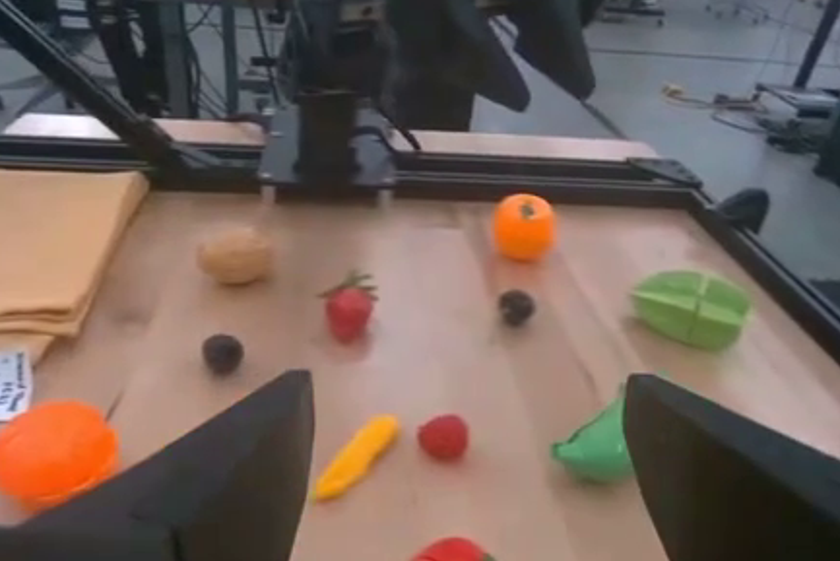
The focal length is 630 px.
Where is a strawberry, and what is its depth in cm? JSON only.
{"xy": [352, 299], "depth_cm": 41.4}
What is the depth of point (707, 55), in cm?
459.6
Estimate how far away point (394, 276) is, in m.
0.489
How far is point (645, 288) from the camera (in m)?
0.459
